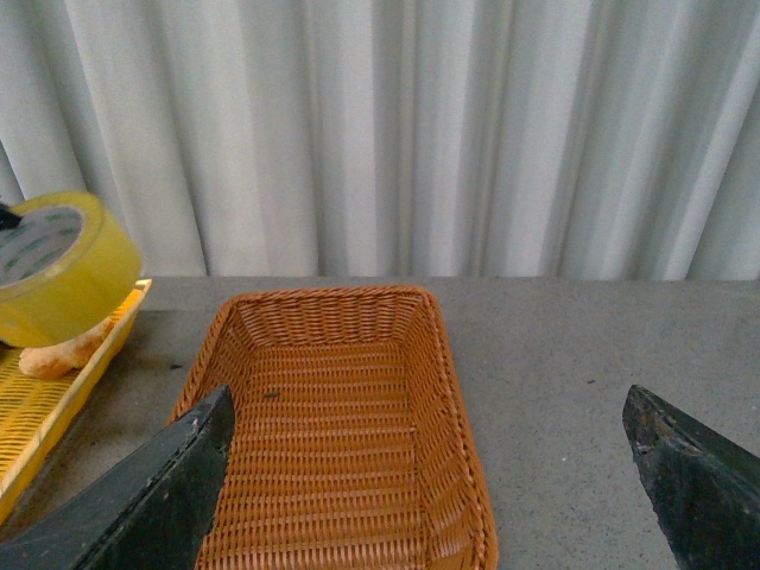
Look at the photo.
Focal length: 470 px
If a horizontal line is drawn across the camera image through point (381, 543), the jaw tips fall above it.
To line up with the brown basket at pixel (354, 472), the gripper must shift left.
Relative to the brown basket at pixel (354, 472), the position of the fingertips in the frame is higher.
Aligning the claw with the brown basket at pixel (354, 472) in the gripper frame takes 3.1 cm to the left and 26.6 cm down.
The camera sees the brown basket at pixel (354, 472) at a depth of 40.3 cm.
